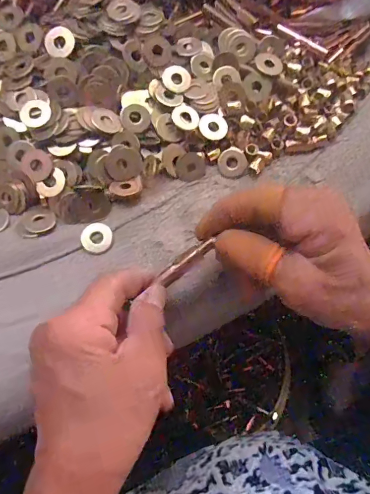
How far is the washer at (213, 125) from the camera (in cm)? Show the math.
Endpoints: (198, 127), (228, 127)
Physical size ≈ 2.2 cm
Size in pixels = 228 − 198 = 30 px
Focal length ≈ 390 px
Depth = focal length × physical size / size in pixels = 390 × 2.2 / 30 = 28.6 cm
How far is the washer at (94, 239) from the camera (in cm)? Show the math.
Endpoints: (80, 239), (113, 239)
Physical size ≈ 2.3 cm
Size in pixels = 113 − 80 = 33 px
Depth = focal length × physical size / size in pixels = 390 × 2.3 / 33 = 27.2 cm
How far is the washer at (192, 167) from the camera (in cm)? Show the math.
Endpoints: (174, 167), (206, 167)
Physical size ≈ 2.3 cm
Size in pixels = 206 − 174 = 32 px
Depth = focal length × physical size / size in pixels = 390 × 2.3 / 32 = 28.0 cm
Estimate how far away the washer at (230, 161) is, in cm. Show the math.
Endpoints: (232, 146), (232, 179)
Physical size ≈ 2.4 cm
Size in pixels = 179 − 146 = 33 px
Depth = focal length × physical size / size in pixels = 390 × 2.4 / 33 = 28.4 cm
